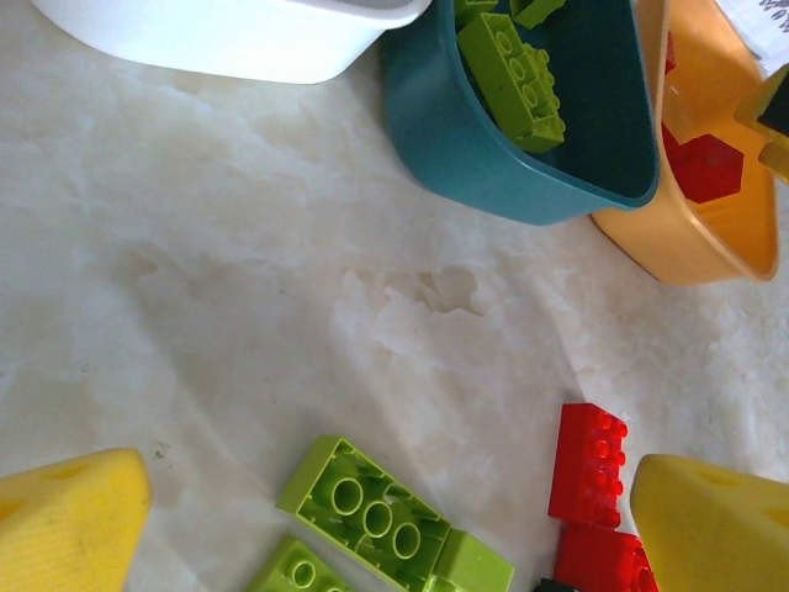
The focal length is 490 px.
Keeping the gripper fixed, to line up with it the lime green brick near 294,567 would have to be pushed in this view to the right.
To come in line with the gripper, the red lego near 587,487 has to travel across the image to the left.
The horizontal direction the white tub near 302,42 must move in the image to reach the red lego near 587,487 is right.
